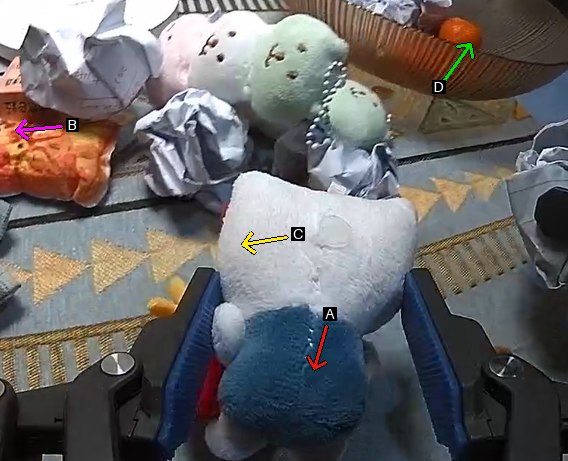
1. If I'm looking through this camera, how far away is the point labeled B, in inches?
The depth is 7.6 inches.
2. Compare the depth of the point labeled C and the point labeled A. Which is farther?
The point labeled C is the farther one.
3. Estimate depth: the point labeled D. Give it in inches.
Around 13.2 inches.
